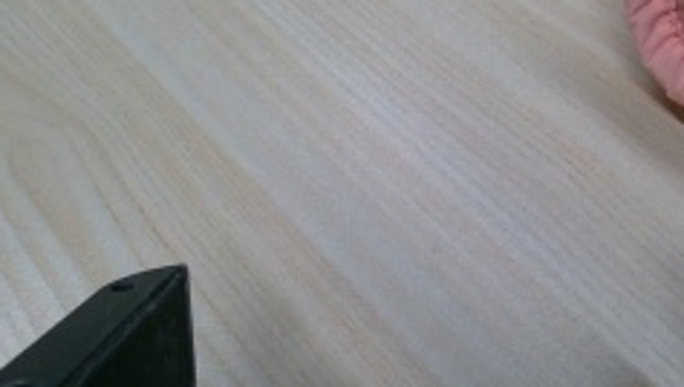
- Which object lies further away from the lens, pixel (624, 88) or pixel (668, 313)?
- Pixel (624, 88).
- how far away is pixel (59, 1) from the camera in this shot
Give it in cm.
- Around 17.9 centimetres.
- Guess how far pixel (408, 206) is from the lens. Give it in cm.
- Around 13.3 centimetres.
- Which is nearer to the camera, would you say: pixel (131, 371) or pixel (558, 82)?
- Pixel (131, 371).
